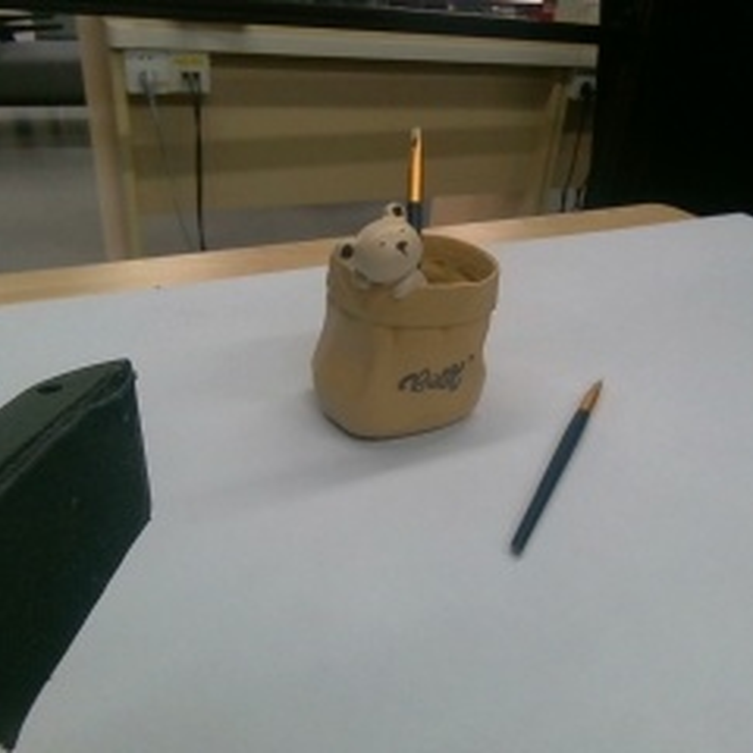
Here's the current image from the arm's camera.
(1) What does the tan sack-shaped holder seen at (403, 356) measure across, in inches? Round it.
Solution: approx. 3 in
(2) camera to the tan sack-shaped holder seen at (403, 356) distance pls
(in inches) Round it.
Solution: approx. 12 in
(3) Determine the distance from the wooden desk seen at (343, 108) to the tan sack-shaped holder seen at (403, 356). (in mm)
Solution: approx. 1506 mm
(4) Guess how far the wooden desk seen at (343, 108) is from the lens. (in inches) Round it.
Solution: approx. 65 in
